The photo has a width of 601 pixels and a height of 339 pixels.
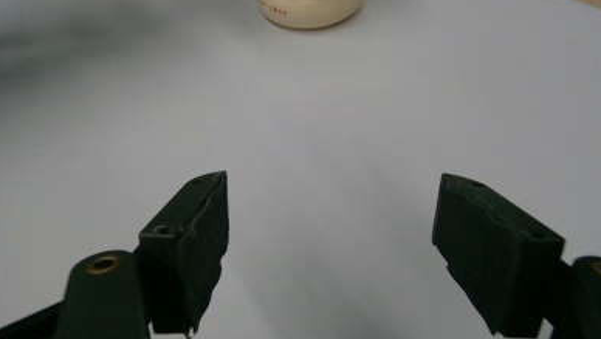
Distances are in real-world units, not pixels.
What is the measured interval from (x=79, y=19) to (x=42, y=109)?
0.137 metres

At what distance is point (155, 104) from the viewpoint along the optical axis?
0.265 m

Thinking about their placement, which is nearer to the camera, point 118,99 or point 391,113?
point 391,113

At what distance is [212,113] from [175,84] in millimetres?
52

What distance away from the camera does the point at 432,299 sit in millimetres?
166

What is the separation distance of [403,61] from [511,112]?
0.289 feet

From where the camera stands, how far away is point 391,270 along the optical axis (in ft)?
0.578

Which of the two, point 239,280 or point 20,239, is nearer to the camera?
point 239,280

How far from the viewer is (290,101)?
9.99 inches

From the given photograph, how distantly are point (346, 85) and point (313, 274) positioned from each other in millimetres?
147

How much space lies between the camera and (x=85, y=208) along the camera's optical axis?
0.701 ft

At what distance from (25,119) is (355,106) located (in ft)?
0.863

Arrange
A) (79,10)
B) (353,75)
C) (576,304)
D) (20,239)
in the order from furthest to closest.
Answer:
(79,10), (353,75), (20,239), (576,304)

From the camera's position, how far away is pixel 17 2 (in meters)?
0.387

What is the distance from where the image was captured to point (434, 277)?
0.565ft

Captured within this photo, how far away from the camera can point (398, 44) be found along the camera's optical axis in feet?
0.929

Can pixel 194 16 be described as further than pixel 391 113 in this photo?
Yes

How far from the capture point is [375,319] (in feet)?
0.534

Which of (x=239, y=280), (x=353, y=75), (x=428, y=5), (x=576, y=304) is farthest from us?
(x=428, y=5)

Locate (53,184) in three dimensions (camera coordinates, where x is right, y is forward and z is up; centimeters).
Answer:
(-16.9, 22.7, -1.1)

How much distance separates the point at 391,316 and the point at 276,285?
59 millimetres

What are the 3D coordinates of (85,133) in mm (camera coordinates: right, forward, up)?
(-163, 253, 27)

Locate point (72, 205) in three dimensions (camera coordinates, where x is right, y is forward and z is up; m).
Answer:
(-0.148, 0.216, -0.023)
